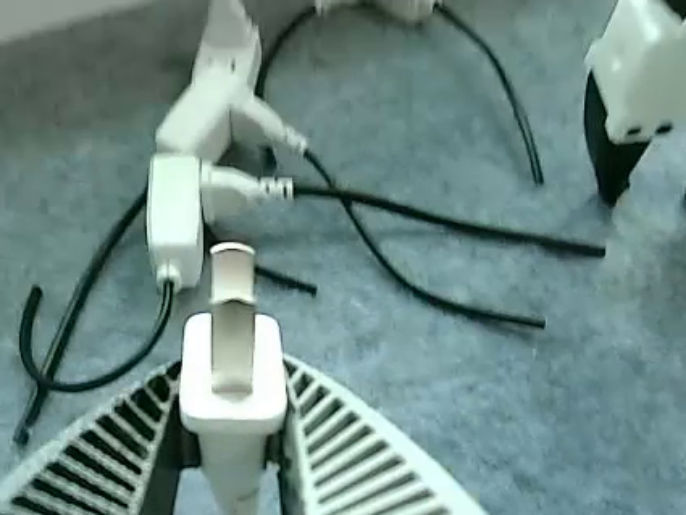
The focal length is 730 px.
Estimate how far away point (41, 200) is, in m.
0.336
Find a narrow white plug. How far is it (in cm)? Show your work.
Location: (173, 192)
Edges: (147, 222), (202, 222)
Size in pixels = 202 - 147 = 55 px
Actual size ≈ 2.1 cm
Distance = focal length × actual size / size in pixels = 730 × 2.1 / 55 = 27.9 cm
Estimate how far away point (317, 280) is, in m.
0.297
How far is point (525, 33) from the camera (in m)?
0.394
